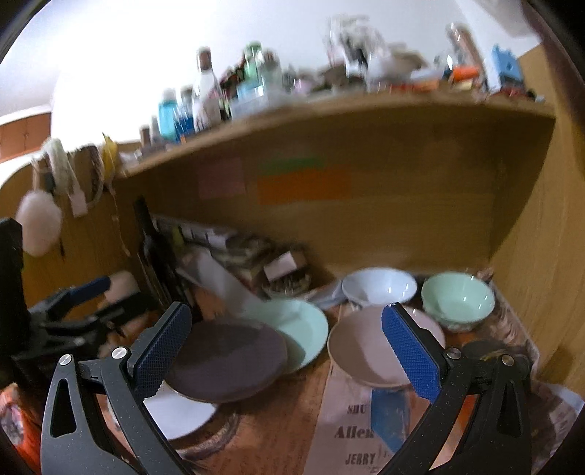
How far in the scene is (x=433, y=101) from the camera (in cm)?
15.4

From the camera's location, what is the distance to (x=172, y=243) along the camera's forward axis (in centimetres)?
42.5

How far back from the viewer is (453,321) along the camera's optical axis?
253mm

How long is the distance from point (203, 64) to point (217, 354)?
0.471m

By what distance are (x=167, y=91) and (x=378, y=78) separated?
17.20 inches

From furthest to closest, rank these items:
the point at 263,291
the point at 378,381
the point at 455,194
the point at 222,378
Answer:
the point at 263,291
the point at 455,194
the point at 222,378
the point at 378,381

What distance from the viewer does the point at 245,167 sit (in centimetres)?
48.9

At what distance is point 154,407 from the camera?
22.1 centimetres

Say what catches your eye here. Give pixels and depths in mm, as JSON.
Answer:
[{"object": "bench", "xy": [278, 420], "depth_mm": 211}, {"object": "printed sheet", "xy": [350, 431], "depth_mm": 181}, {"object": "pink plate", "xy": [365, 351], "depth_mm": 302}]

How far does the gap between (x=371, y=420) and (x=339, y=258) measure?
34.3 centimetres

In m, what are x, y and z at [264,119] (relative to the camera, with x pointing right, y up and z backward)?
(-0.024, 0.134, -0.220)

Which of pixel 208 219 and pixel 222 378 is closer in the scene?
pixel 222 378

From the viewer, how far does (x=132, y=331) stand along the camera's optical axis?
1.205 ft

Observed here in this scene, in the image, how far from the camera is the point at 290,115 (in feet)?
0.691

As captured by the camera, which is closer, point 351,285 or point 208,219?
point 351,285

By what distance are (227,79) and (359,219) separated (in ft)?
1.309

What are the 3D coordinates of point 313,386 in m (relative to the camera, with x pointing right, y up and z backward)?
(0.036, -0.193, -0.257)

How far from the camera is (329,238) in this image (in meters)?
0.478
